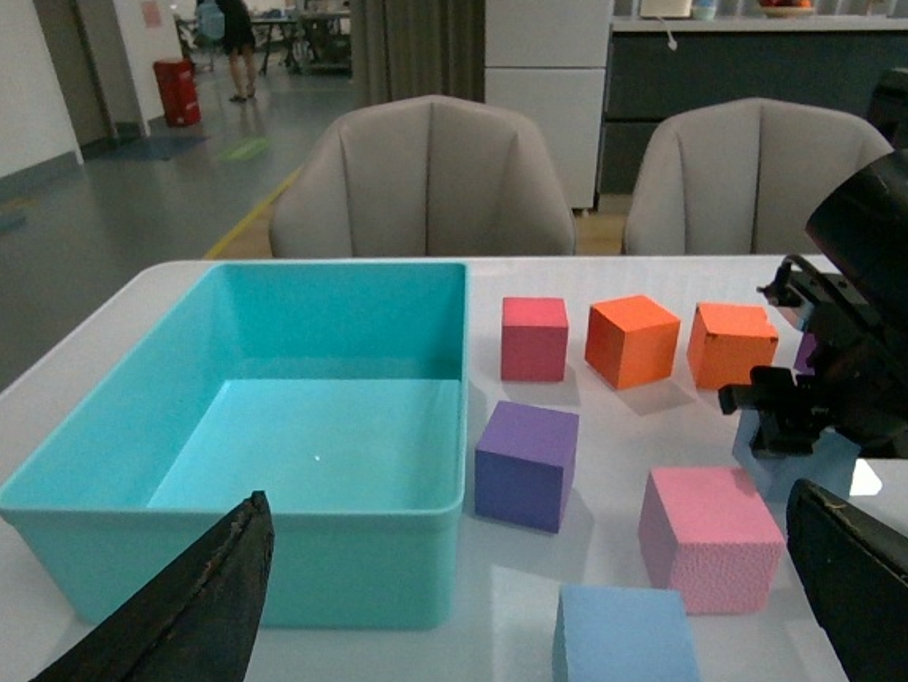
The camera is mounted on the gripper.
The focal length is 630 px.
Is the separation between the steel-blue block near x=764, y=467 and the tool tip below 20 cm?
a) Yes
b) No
b
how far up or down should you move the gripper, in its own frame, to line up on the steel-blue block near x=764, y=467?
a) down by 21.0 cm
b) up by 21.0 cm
a
